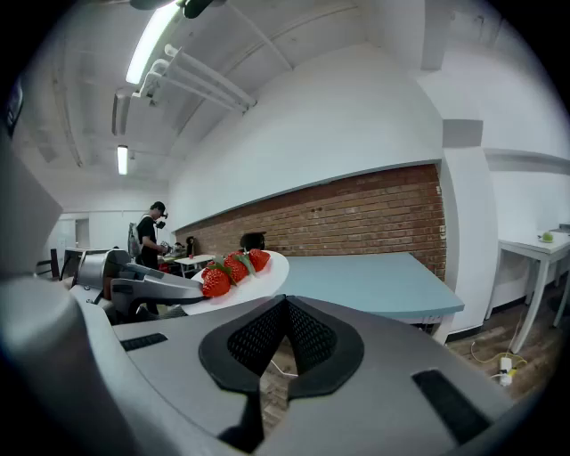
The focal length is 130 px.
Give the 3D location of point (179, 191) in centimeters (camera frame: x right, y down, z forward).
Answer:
(-266.1, -91.1, 279.1)

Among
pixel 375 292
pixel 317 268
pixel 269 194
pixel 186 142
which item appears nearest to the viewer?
pixel 375 292

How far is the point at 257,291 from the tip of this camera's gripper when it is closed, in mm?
60

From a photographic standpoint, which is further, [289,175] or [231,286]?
[289,175]

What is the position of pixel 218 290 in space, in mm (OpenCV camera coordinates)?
(-83, 77, 147)

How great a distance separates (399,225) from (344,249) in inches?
19.35

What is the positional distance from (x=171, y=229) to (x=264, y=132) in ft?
12.622

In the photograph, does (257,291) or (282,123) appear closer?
(257,291)

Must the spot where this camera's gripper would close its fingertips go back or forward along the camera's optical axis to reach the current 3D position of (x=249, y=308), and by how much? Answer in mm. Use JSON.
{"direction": "back", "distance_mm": 22}

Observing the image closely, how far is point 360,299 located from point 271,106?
194.9 centimetres

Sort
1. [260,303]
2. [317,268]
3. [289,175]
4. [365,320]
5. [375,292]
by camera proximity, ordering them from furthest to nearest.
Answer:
[289,175]
[317,268]
[375,292]
[260,303]
[365,320]

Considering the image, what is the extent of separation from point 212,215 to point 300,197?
1492 mm

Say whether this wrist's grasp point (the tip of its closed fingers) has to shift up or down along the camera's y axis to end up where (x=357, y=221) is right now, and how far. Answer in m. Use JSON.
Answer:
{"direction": "up", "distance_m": 0.111}

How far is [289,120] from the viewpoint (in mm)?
1158

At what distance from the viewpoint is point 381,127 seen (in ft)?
2.490

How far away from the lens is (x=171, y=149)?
2182 mm

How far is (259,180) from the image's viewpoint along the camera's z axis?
1.392 meters

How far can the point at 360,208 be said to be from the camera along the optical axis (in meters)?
1.023

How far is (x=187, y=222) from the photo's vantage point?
2515 millimetres

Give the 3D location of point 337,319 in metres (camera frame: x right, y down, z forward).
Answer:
(0.032, 0.055, 0.070)

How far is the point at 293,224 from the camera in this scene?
1355 millimetres

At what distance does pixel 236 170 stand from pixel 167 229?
3539mm

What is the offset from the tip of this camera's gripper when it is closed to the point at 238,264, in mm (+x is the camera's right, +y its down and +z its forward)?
(-61, -2, 75)

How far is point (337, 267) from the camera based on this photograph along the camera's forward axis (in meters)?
0.836

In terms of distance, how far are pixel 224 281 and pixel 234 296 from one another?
2.2 centimetres

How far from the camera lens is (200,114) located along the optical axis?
1.588 m

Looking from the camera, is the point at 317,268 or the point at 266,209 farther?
the point at 266,209
